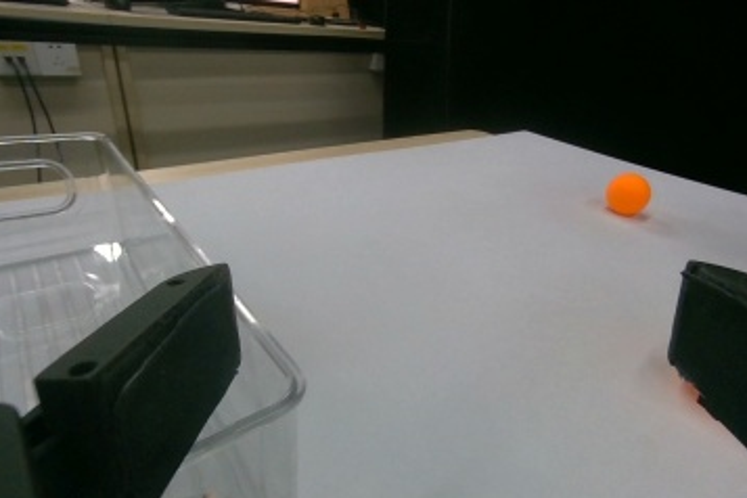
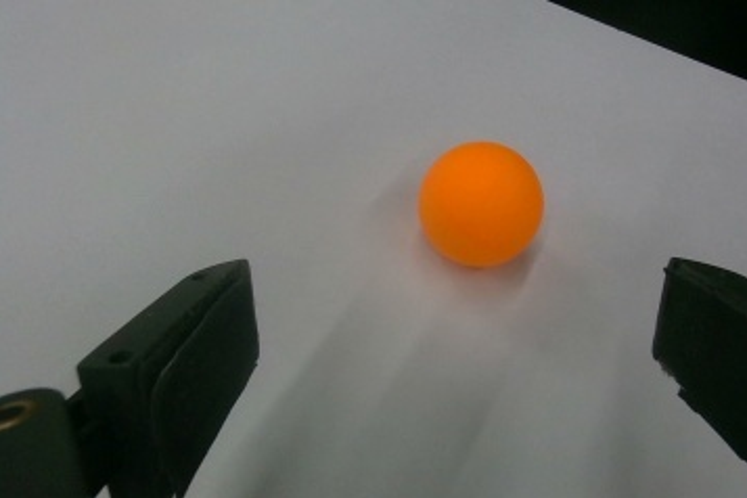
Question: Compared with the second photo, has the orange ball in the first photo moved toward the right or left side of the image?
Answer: right

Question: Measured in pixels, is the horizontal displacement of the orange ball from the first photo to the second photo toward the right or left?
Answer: left

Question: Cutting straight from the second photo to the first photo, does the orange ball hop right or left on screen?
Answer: right

